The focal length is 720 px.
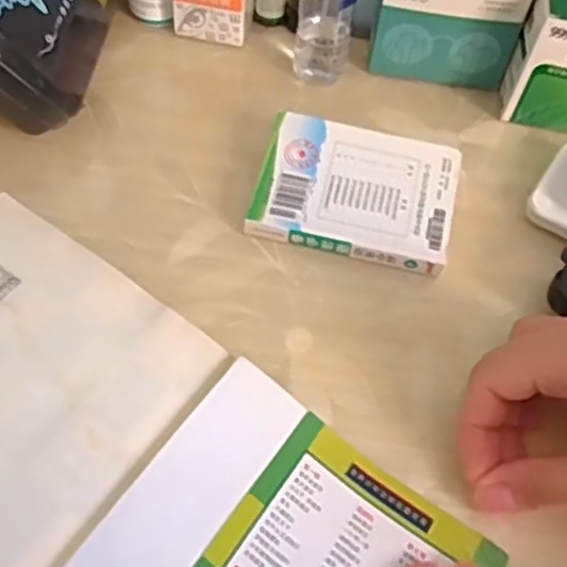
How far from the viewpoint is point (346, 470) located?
0.992 feet

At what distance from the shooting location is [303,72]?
43.9cm

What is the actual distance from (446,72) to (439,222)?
0.120 metres

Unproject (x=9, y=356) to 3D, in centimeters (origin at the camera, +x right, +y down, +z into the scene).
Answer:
(-11.2, 3.0, 29.4)

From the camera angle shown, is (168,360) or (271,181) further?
(271,181)

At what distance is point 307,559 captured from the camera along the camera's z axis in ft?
0.918

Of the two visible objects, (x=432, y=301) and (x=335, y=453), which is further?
(x=432, y=301)

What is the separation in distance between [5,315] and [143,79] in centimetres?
18.5

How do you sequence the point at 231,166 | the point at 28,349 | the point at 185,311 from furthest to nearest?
the point at 231,166 > the point at 185,311 > the point at 28,349

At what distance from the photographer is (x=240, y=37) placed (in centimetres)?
44.1

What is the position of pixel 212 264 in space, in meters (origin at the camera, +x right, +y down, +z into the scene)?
(-0.035, -0.010, 0.358)

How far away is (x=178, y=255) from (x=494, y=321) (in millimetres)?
159

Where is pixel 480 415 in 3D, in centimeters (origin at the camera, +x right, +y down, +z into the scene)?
(8.0, 5.4, 29.5)

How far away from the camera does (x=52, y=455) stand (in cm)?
27.9

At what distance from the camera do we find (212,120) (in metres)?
0.411

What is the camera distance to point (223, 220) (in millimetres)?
373

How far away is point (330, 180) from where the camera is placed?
0.372 m

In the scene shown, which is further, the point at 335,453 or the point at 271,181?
the point at 271,181

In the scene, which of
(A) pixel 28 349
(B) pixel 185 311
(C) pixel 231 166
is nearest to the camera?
(A) pixel 28 349

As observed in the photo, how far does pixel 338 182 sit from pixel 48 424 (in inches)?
7.26

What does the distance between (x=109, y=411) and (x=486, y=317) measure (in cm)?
18.4

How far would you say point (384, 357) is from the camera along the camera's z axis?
0.338 metres

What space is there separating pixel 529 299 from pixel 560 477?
0.376 feet
